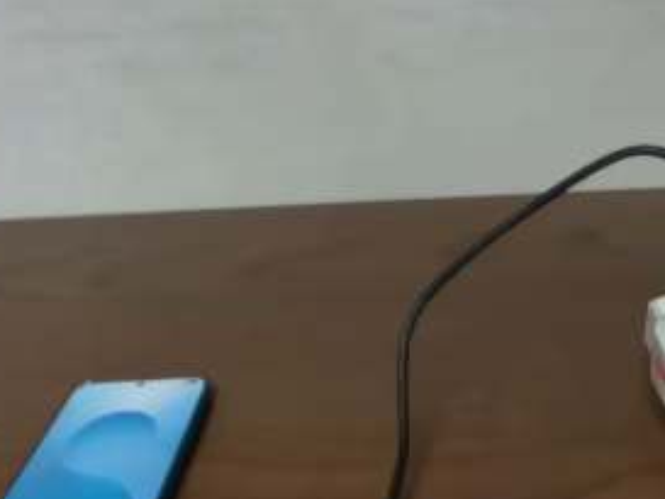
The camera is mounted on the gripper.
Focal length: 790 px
The surface at (15, 432) appears at a camera distance of 40.6 centimetres.
The surface at (334, 361) appears at a camera distance of 43.1 centimetres.
The surface at (271, 480) appears at a camera distance of 35.1 centimetres.
The surface at (361, 397) appears at a camera distance of 39.9 centimetres.
The surface at (649, 471) appears at a camera distance of 32.4 centimetres.
